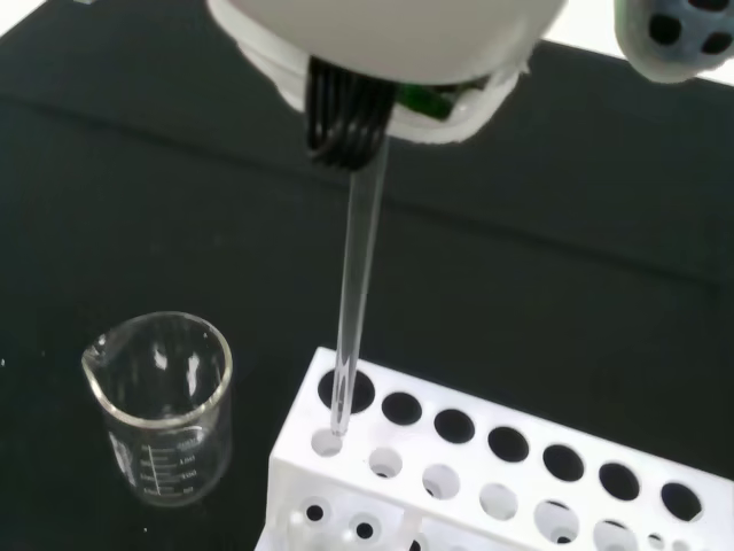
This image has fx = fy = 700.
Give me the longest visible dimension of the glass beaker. 11.0 cm
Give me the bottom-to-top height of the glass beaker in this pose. 9.7 cm
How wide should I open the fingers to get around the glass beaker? 6.6 cm
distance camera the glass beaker 40.1 cm
